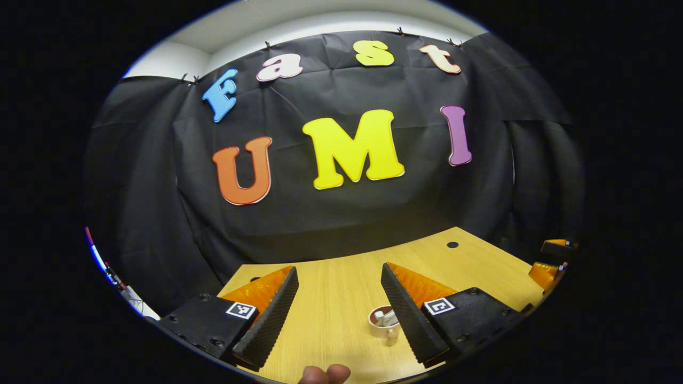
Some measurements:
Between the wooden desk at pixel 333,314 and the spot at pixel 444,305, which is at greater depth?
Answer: The wooden desk at pixel 333,314, it's more distant.
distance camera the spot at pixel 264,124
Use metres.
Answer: The spot at pixel 264,124 sits about 0.576 metres away.
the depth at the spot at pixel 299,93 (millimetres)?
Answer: About 548 millimetres from the camera.
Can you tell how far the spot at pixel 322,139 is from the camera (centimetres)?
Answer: It's 57.1 centimetres away.
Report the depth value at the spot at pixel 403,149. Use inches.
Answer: 23.2 inches.
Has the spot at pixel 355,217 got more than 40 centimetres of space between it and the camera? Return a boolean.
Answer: true
